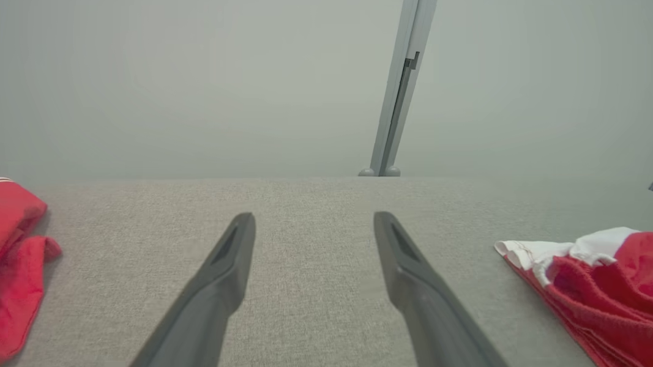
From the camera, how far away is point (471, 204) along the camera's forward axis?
0.370 m

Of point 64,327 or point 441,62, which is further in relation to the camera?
point 441,62

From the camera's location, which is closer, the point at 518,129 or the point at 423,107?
the point at 423,107

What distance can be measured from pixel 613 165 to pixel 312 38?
1.005m

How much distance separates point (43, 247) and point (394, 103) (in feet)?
2.086

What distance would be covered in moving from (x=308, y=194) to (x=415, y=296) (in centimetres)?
28.0

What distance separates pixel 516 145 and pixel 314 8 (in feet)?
2.047

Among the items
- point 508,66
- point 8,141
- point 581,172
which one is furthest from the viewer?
point 581,172

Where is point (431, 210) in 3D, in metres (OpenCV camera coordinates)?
(0.119, 0.031, 0.342)

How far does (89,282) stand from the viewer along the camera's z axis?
0.671 feet

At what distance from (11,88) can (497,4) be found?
0.933m

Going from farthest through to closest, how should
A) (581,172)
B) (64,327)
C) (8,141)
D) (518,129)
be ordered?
1. (581,172)
2. (518,129)
3. (8,141)
4. (64,327)

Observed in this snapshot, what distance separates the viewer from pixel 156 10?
503 mm

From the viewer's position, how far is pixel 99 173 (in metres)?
0.604

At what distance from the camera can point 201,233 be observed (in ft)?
0.868

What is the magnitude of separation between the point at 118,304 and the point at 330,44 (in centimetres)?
54.9

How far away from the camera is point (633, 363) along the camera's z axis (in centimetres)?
17.6

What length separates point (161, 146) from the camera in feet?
1.998

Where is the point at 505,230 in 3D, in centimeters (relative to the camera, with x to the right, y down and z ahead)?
(19.3, 5.1, 32.1)

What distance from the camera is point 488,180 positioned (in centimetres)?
45.6

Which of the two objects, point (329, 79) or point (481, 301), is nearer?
point (481, 301)

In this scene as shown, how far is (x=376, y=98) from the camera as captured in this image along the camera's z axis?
660 mm

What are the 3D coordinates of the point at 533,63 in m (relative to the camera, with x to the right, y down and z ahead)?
(0.478, -0.277, 0.700)
